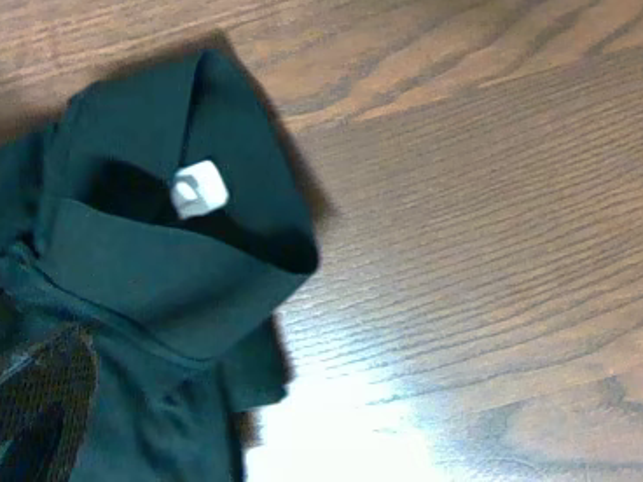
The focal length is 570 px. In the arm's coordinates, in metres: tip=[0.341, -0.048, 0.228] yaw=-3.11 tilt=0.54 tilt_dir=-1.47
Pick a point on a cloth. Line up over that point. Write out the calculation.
Cloth: pixel (48, 226)
Spot straight below the gripper: (391, 271)
Error right in the image ≈ -0.179 m
Error up in the image ≈ 0.024 m
Image right, in the arm's axes = (cos(yaw), sin(yaw)) = (cos(-3.11), sin(-3.11)) = (-1.000, -0.032)
Image up, in the arm's axes = (-sin(yaw), cos(yaw)) = (0.032, -1.000)
Move = error right × image right + error up × image up = -0.179 × (-1.000, -0.032) + 0.024 × (0.032, -1.000) = (0.180, -0.018) m
Target = tip + move = (0.341, -0.048) + (0.180, -0.018) = (0.521, -0.066) m
Distance to move = √(0.180² + (-0.018)²) = 0.181 m
Lined up already (within 0.02 m)? 0.181 ≥ 0.02, so no
